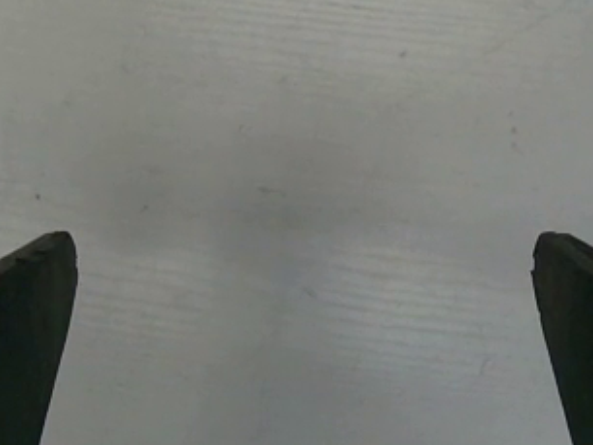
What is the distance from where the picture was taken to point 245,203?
24.7 centimetres

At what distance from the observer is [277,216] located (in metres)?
0.248

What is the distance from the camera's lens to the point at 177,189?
0.245 m

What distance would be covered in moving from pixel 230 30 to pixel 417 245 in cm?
9.2

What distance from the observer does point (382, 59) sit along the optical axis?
0.791 feet

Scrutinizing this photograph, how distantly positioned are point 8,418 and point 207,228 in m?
0.130

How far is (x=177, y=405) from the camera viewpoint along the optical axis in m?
0.256

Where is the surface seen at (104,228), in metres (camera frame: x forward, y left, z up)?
(0.246, 0.061, -0.002)

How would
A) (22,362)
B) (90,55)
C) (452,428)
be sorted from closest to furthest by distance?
(22,362) → (90,55) → (452,428)

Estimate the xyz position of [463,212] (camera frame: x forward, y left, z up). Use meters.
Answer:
(0.250, -0.055, 0.003)

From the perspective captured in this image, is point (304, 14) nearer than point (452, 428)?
Yes

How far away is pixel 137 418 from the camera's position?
256 mm

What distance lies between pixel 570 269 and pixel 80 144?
0.163 m

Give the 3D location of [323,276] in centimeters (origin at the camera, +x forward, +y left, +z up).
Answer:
(25.2, -0.9, -1.7)

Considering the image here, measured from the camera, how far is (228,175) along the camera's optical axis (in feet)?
0.803

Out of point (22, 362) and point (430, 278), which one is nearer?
point (22, 362)

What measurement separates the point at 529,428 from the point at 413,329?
0.054m

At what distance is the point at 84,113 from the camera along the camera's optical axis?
23.9 centimetres

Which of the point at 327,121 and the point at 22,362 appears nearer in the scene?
the point at 22,362

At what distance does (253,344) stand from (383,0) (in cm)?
11.9

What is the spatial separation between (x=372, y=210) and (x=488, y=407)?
7.8cm

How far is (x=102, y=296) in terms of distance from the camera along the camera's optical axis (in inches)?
9.82

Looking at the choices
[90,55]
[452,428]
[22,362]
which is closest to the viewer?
[22,362]
